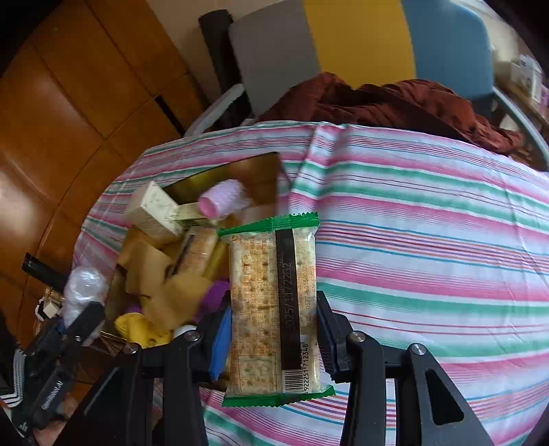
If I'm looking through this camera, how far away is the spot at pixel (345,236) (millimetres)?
230mm

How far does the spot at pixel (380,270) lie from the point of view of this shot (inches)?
7.8in

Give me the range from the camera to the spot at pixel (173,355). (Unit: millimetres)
63mm

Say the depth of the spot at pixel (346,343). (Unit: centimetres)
7.3cm

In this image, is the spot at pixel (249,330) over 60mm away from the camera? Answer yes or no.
yes

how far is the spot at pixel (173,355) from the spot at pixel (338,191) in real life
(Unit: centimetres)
26.0cm

